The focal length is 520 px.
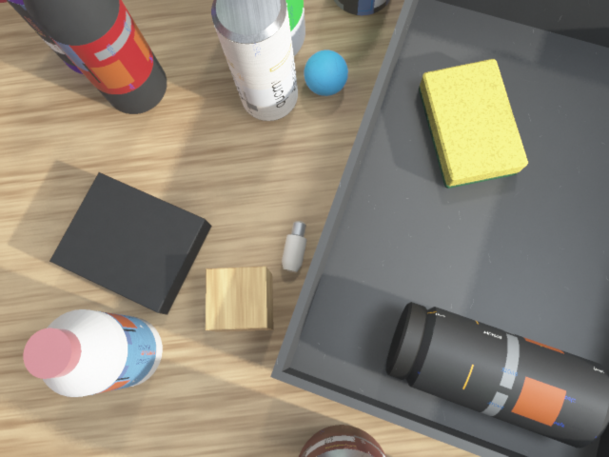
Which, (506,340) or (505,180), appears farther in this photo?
(505,180)

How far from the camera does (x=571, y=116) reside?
467 mm

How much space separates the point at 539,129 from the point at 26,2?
0.419m

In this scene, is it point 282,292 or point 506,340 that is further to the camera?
point 282,292

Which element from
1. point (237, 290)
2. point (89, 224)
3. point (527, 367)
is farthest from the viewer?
point (89, 224)

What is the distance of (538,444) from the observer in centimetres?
40.8

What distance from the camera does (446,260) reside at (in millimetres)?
443

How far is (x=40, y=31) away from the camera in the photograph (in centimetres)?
43.8

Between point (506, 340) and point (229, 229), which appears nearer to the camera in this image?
point (506, 340)

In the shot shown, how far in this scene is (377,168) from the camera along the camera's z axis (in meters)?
0.465

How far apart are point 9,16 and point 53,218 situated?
0.220 metres

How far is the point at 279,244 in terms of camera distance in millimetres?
457

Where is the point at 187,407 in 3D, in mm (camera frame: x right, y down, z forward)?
(-96, 148, 430)

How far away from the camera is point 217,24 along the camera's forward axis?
35.8 cm

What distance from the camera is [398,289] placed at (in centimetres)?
44.0

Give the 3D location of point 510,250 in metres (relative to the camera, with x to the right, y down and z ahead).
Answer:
(0.175, 0.019, 0.443)

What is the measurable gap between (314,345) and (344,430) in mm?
74

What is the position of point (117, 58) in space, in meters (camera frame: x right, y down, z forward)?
(-0.147, -0.133, 0.408)

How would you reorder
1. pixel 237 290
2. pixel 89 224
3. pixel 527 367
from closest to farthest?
pixel 527 367 < pixel 237 290 < pixel 89 224

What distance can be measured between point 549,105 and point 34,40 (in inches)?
19.54

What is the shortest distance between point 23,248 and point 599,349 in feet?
1.644

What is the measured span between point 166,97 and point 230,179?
105 millimetres

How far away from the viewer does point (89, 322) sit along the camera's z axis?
348 mm
